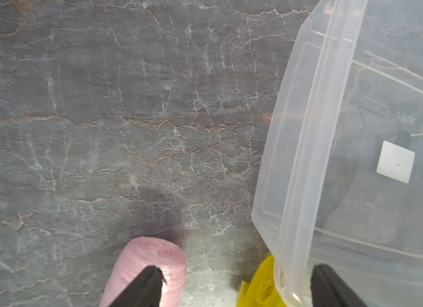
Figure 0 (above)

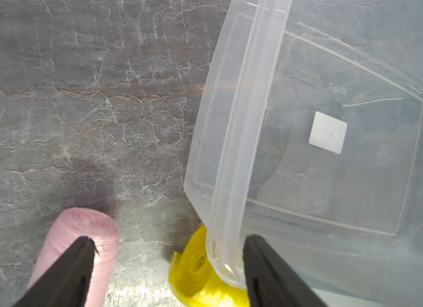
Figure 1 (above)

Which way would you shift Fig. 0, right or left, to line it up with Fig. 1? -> left
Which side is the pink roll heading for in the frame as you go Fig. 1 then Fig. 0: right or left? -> right
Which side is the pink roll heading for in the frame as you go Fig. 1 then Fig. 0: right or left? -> right
